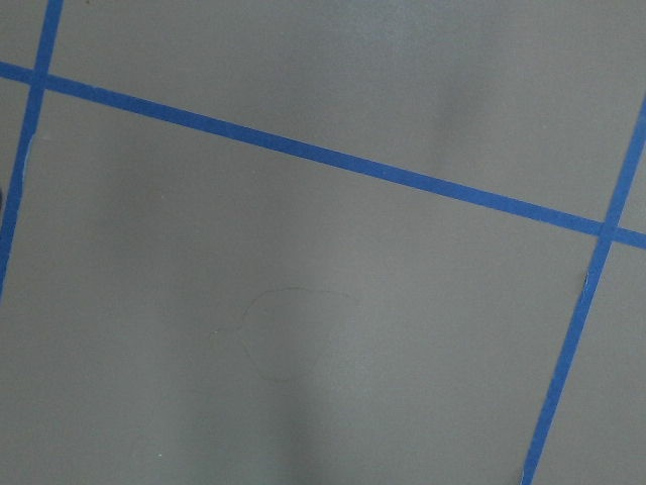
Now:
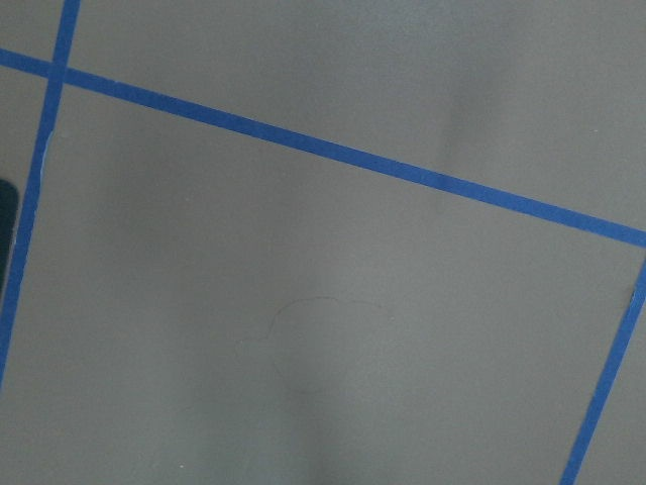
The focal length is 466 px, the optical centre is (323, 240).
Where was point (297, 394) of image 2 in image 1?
[271, 382]
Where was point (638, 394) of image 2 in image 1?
[595, 375]
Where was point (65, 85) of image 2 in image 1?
[46, 91]
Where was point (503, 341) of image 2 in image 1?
[465, 326]
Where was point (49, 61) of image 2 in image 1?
[31, 68]
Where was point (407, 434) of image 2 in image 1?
[377, 419]
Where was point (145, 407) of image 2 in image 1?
[125, 398]
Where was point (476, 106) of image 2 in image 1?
[433, 106]
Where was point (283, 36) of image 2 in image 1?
[251, 43]
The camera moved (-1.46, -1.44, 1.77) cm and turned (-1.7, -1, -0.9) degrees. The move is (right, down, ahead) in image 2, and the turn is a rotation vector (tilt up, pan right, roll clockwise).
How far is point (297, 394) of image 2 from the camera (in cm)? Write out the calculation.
Match in image 1: (271, 382)
Lens distortion: small
Corrected for the turn = (271, 382) rotated by (1.7, 1, 0.9) degrees = (278, 366)
Parallax in y = 366 − 394 = -28 px
Pixels from centre = 366 − 240 = 126 px
Depth = (focal length × move down − pixels from centre × move ahead) / parallax = (466 × (-1.44) − 126 × 1.77) / (-28) = (-671.04 − 223.02) / (-28) = -894.06 / (-28) = 31.9 cm
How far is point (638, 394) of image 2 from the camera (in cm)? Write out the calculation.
Match in image 1: (595, 375)
Lens distortion: small
Corrected for the turn = (595, 375) rotated by (1.7, 1, 0.9) degrees = (602, 366)
Parallax in x = 602 − 638 = -36 px
Pixels from centre = 602 − 323 = 279 px
Depth = (focal length × move right − pixels from centre × move ahead) / parallax = (466 × (-1.46) − 279 × 1.77) / (-36) = (-680.36 − 493.83) / (-36) = -1174.19 / (-36) = 32.6 cm
